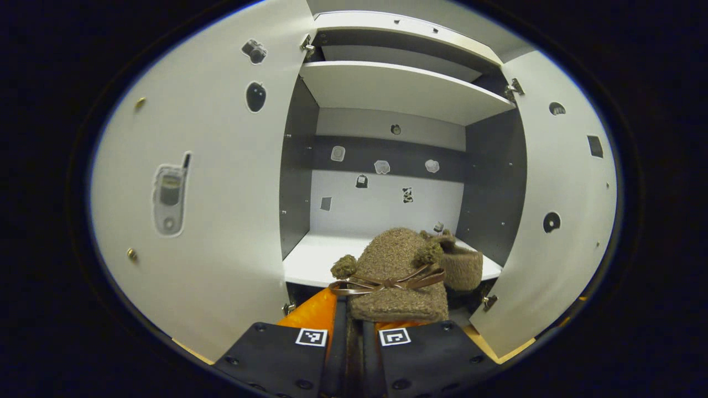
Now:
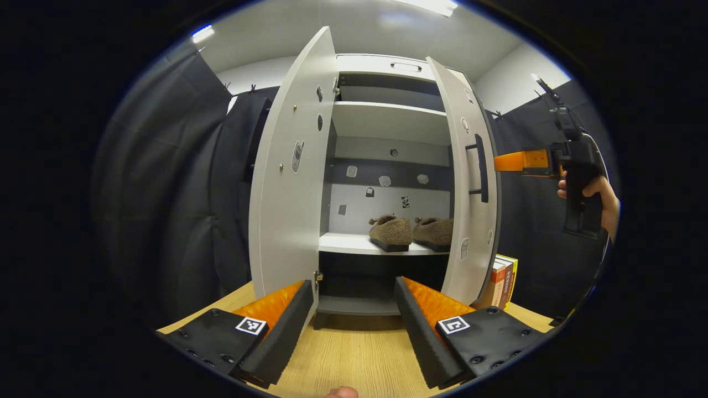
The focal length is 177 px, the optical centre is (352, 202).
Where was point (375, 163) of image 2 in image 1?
[370, 143]
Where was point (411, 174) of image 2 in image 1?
[417, 160]
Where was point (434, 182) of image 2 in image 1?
[446, 171]
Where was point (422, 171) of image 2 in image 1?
[432, 155]
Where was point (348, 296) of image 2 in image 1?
hidden
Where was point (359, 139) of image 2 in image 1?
[349, 111]
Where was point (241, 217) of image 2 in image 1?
hidden
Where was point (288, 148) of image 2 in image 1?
[144, 201]
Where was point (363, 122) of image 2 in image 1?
[353, 88]
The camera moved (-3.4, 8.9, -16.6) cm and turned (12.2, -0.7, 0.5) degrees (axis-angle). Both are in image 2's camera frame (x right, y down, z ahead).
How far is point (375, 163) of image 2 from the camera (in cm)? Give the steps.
In image 1: (370, 143)
Lens distortion: too large to triangulate
Depth ≈ 69.6 cm
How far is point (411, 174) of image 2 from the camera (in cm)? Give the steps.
In image 1: (417, 160)
Lens distortion: too large to triangulate
Depth ≈ 69.0 cm
